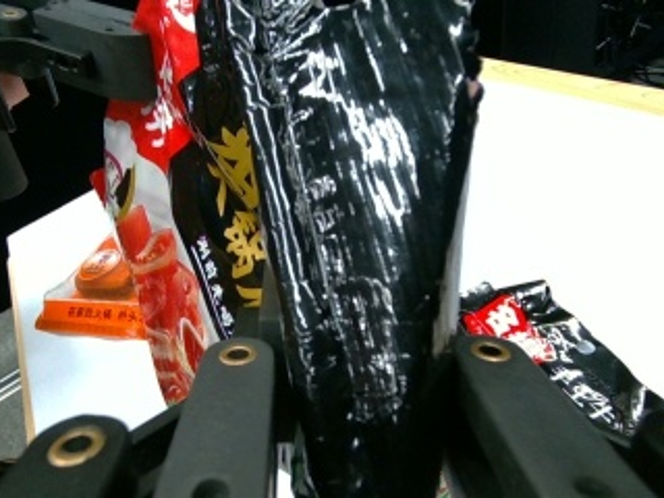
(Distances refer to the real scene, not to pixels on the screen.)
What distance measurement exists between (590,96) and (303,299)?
0.452 meters

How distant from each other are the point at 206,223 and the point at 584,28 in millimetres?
1704

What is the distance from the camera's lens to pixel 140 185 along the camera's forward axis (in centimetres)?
16.3

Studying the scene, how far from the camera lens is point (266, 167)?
7.1cm

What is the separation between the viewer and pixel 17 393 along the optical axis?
118.3cm

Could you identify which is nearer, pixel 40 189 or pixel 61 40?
pixel 61 40

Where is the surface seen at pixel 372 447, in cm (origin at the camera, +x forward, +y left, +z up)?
(6.6, -0.6, -2.9)

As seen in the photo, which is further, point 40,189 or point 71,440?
point 40,189

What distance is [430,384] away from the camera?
0.221ft

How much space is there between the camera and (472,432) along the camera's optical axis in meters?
0.068

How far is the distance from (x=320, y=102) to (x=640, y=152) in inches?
14.37

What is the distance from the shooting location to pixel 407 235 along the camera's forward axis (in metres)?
0.065

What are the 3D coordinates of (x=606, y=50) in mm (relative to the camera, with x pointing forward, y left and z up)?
(1568, -915, 663)

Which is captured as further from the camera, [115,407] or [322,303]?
[115,407]

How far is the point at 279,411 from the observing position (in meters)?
0.070

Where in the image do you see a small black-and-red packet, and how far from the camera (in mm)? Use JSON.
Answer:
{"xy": [555, 360], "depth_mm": 237}

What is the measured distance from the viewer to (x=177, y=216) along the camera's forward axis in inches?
5.66
